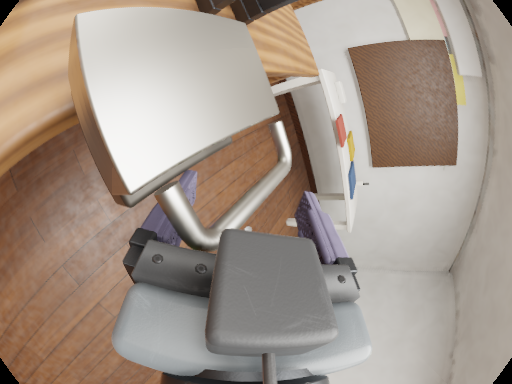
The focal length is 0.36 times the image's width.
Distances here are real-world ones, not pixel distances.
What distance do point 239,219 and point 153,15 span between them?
0.120 m

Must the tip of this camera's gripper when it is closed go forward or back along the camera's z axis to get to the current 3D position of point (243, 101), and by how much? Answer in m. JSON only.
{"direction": "back", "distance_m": 0.051}

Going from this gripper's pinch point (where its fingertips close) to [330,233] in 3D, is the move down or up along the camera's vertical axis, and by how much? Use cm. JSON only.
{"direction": "down", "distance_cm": 2.5}

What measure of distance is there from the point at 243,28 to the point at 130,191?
5.68 inches

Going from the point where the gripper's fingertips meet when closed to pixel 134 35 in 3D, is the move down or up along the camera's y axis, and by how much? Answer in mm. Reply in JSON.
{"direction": "up", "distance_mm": 72}

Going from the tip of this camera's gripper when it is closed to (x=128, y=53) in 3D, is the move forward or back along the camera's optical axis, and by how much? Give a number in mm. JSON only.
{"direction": "back", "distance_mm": 110}

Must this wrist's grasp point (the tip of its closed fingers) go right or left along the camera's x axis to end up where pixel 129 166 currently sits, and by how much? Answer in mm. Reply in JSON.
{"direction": "left", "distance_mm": 40}

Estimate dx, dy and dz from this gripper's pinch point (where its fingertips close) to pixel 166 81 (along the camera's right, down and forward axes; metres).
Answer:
(-0.034, -0.052, -0.093)

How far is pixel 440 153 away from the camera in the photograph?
127.9 centimetres

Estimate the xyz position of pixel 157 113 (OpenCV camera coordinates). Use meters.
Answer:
(-0.041, -0.033, 0.064)

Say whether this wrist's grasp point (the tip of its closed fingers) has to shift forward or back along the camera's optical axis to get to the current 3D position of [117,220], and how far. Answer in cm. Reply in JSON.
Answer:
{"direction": "forward", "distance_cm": 54.6}

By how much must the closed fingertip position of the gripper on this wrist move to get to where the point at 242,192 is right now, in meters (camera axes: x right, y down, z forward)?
(-0.100, 0.002, 1.279)

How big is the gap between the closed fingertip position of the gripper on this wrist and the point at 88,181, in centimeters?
87.0

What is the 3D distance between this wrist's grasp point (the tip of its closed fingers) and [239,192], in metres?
1.257

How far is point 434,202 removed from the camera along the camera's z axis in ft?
5.267

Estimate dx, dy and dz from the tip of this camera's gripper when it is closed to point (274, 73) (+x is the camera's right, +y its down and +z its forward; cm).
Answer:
(5.2, -29.5, 22.9)

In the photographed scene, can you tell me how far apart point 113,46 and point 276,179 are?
4.79 inches

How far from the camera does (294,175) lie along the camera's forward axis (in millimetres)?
2183

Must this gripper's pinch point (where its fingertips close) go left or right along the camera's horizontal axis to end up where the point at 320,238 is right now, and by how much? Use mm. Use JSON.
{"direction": "right", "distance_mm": 47}

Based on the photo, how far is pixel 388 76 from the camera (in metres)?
1.256
